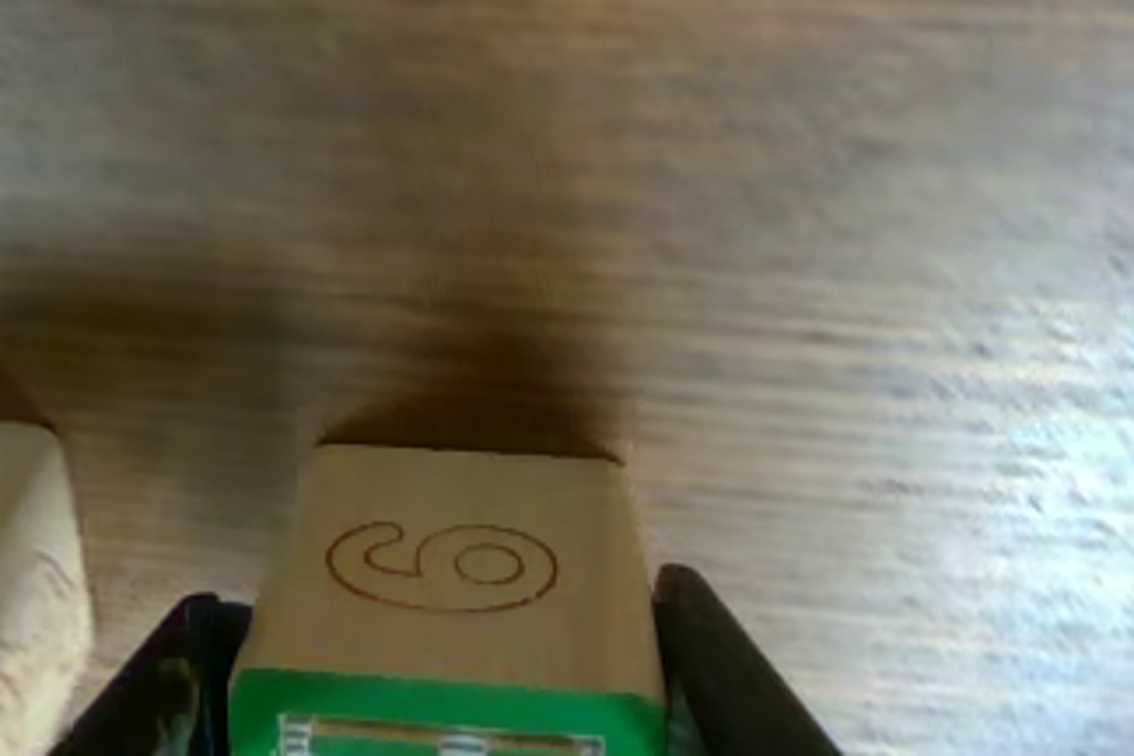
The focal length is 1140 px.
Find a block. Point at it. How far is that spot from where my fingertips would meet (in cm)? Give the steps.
Where the fingertips would meet: pixel (401, 656), depth ~ 9.5 cm
Block: pixel (446, 677), depth ~ 7.8 cm
Ahead = object depth - fingertip depth = 7.8 - 9.5 = -1.7 cm
Right of the fingertips ~ 0.3 cm
Down from the fingertips ~ -0.5 cm
Distance = sqrt(ahead**2 + right**2 + down**2) = sqrt((-1.7)**2 + 0.3**2 + (-0.5)**2) = 1.8 cm
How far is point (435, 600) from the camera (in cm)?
8.5
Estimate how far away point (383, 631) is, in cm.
8.2
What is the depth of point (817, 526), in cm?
10.5
